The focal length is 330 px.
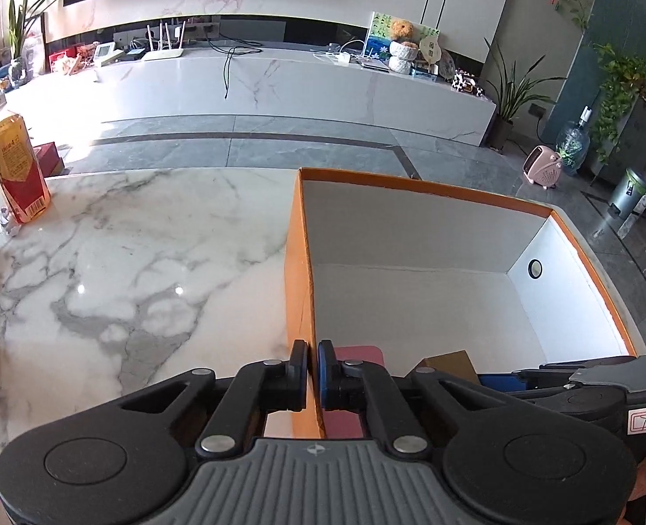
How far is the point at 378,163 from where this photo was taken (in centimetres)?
134.7

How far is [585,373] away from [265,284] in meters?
0.282

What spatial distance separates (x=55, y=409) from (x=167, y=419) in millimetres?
241

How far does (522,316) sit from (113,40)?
2.025 meters

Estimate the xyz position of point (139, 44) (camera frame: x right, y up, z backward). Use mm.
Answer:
(-940, 1137, -1218)

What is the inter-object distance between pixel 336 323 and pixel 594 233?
204.9 cm

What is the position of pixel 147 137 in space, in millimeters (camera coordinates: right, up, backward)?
(-776, 560, -1234)

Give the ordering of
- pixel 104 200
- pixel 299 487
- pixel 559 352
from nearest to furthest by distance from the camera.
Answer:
pixel 299 487 < pixel 559 352 < pixel 104 200

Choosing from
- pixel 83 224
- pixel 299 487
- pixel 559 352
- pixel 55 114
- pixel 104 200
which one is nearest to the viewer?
pixel 299 487

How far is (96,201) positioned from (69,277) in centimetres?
12.9

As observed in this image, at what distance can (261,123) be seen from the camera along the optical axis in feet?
4.704

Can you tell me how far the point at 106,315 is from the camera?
0.847ft

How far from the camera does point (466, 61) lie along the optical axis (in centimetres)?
157.1

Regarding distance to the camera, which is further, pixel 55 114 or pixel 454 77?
pixel 454 77

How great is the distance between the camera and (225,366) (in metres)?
0.254

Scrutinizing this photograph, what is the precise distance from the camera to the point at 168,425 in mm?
61

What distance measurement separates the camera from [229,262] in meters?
0.329

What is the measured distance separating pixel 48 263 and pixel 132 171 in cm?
19.0

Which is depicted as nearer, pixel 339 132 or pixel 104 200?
pixel 104 200

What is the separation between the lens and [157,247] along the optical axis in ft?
1.063

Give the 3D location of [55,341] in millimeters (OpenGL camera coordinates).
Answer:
(-252, -73, -225)

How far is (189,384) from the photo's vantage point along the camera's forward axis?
0.085 meters
